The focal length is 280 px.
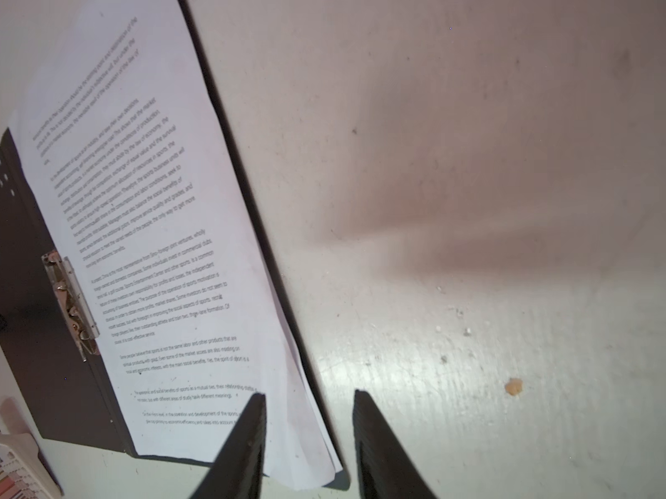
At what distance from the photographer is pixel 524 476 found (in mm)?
130

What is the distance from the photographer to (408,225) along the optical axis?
0.124 metres

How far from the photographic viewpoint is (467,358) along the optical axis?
0.128 meters

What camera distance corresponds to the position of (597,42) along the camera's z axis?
0.093 metres

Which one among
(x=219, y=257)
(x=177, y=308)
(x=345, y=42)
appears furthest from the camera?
(x=177, y=308)

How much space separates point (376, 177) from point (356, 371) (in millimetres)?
94

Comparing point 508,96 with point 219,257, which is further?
point 219,257

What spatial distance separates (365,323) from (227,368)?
107 millimetres

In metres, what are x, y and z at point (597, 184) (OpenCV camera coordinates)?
(0.086, -0.020, 0.100)

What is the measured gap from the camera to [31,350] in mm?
312

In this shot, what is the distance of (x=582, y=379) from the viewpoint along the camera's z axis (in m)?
0.114

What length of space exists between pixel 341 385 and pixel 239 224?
0.101 metres

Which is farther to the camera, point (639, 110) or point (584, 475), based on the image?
point (584, 475)

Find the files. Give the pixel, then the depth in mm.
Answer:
(145, 215), 182 mm

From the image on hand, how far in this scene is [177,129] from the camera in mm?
156

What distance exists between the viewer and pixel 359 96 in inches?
4.68

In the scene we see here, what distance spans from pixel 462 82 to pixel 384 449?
11.4cm

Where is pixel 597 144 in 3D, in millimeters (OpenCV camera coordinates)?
(84, -31, 98)

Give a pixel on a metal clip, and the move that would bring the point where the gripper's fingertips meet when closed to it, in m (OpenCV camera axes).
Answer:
[69, 301], offset (-0.243, -0.003, 0.151)
